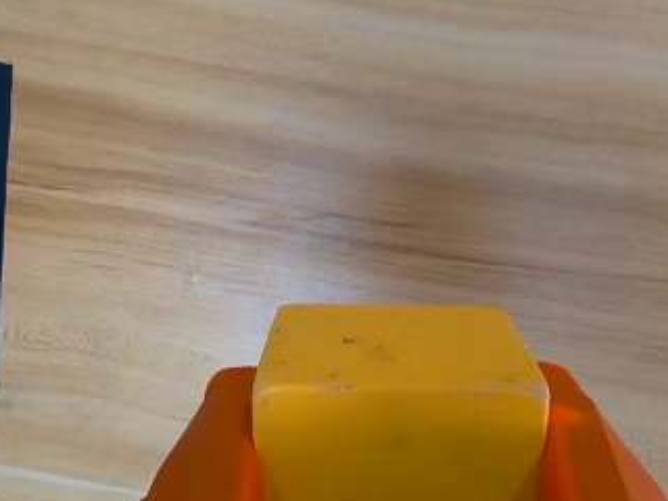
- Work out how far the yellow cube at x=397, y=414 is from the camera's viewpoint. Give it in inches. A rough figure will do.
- Around 5 in.
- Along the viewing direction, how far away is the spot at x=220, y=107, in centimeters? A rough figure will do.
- 25 cm from the camera.
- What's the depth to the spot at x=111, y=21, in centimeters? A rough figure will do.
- Approximately 25 cm.
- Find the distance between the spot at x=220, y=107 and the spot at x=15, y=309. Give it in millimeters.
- I'd say 93 mm.
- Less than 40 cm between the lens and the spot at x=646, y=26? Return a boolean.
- true
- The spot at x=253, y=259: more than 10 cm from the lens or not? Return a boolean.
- true
